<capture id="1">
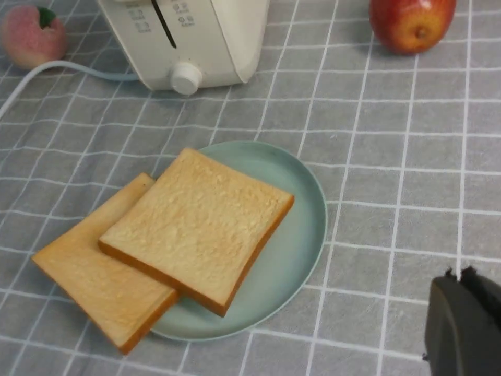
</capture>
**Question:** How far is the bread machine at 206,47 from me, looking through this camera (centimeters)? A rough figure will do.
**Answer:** about 45 cm

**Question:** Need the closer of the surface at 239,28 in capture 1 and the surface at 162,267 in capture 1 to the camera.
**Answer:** the surface at 162,267 in capture 1

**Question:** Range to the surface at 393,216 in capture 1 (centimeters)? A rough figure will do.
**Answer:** about 38 cm

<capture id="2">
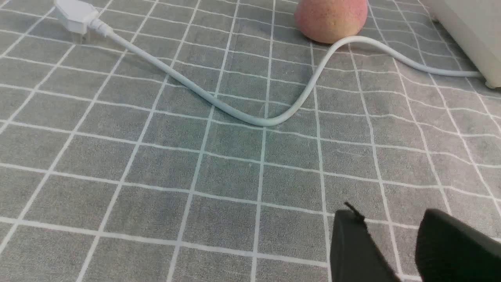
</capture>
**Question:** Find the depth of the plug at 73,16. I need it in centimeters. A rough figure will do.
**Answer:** about 31 cm

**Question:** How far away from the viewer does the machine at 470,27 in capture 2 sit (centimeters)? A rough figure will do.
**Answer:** about 43 cm

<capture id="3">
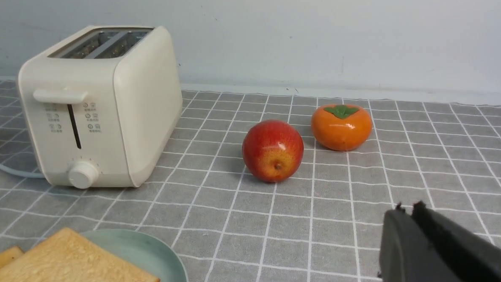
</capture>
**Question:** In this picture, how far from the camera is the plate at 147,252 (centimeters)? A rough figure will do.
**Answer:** about 39 cm

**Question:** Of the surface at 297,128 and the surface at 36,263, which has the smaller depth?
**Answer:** the surface at 36,263

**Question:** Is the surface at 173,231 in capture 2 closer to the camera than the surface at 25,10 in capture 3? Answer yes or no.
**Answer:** yes

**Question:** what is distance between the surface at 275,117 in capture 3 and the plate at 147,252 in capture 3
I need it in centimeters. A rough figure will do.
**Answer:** about 34 cm

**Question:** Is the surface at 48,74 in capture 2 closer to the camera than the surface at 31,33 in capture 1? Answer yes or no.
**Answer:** yes

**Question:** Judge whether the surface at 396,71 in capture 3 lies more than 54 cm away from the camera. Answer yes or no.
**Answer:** yes

